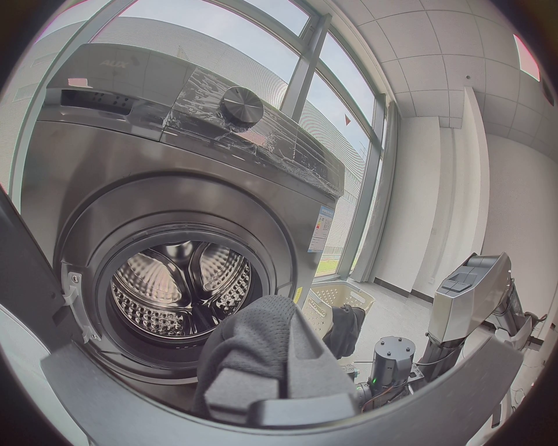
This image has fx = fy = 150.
Give me the direct distance from pixel 281,208 to pixel 319,183.
A) 10.1 centimetres
B) 7.1 centimetres
C) 14.5 centimetres
A) 10.1 centimetres
Does pixel 281,208 appear closer to the camera than pixel 391,237 in this picture?
A) Yes
B) No
A) Yes
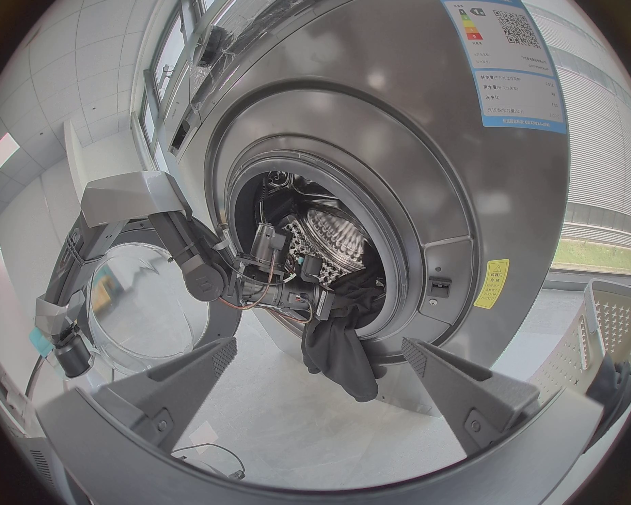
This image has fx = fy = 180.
Give me the direct distance from pixel 278,323 to pixel 392,328.
A) 65.3 centimetres
B) 21.7 centimetres
C) 31.3 centimetres
D) 45.2 centimetres
C) 31.3 centimetres
Does pixel 382,181 appear closer to the camera than pixel 392,328 in this picture?
A) Yes
B) No
A) Yes
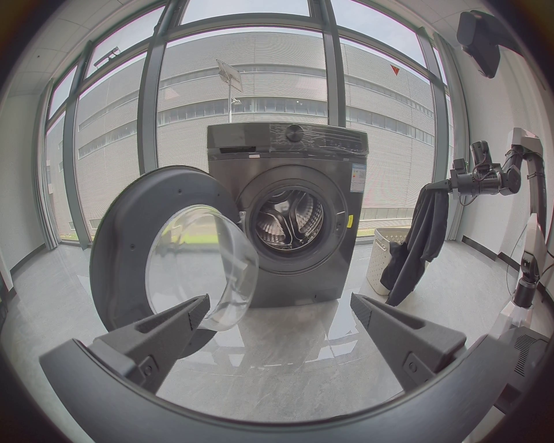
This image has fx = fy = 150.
Give me the direct distance from pixel 179,171 to pixel 157,118.
A) 289.7 centimetres
B) 126.6 centimetres
C) 191.5 centimetres
D) 83.7 centimetres
B) 126.6 centimetres
Does pixel 263,152 appear closer to the camera than pixel 157,118 in this picture?
A) No
B) Yes
B) Yes
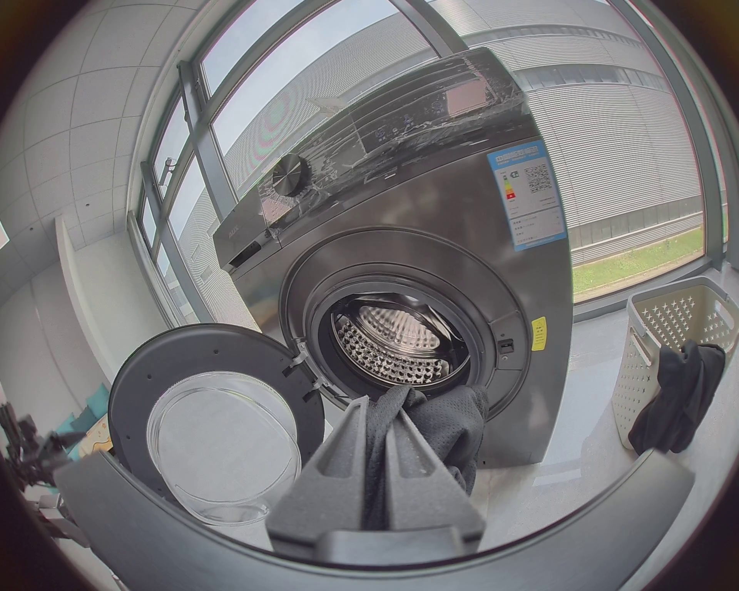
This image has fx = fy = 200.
Give me the direct distance from pixel 307,389 to pixel 507,139.
A) 4.9 centimetres
B) 10.7 centimetres
C) 51.9 centimetres
D) 23.6 centimetres
C) 51.9 centimetres
Does pixel 371,214 appear closer to the camera than pixel 307,389 in this picture?
A) Yes
B) No
A) Yes
